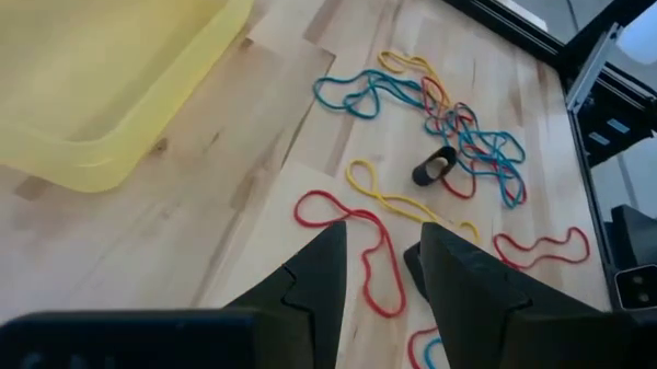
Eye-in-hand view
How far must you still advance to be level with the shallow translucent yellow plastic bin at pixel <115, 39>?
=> Only counting the approach direction, the shallow translucent yellow plastic bin at pixel <115, 39> is forward of the fingertip plane by 8in.
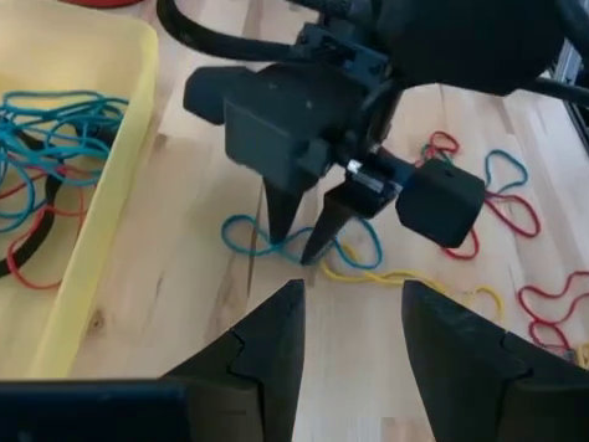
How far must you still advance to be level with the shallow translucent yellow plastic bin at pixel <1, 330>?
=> Only counting the approach direction, the shallow translucent yellow plastic bin at pixel <1, 330> is forward of the fingertip plane by 3in.
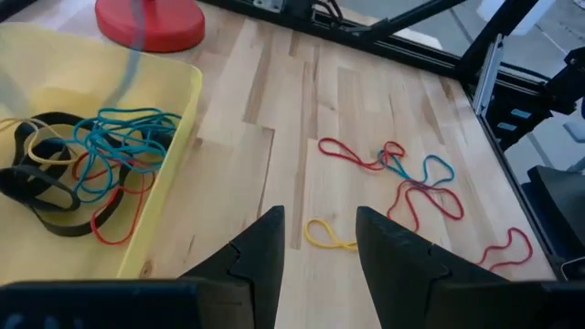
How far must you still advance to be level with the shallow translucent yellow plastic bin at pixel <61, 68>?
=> Only counting the approach direction, the shallow translucent yellow plastic bin at pixel <61, 68> is forward of the fingertip plane by 9in.
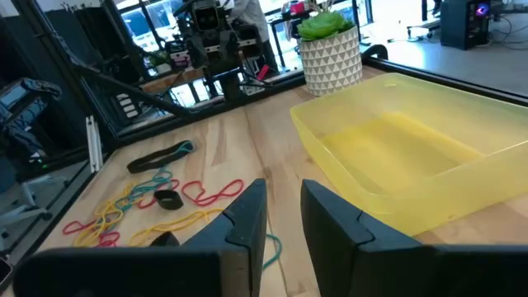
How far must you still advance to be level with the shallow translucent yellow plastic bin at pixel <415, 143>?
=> Only counting the approach direction, the shallow translucent yellow plastic bin at pixel <415, 143> is forward of the fingertip plane by 10in.
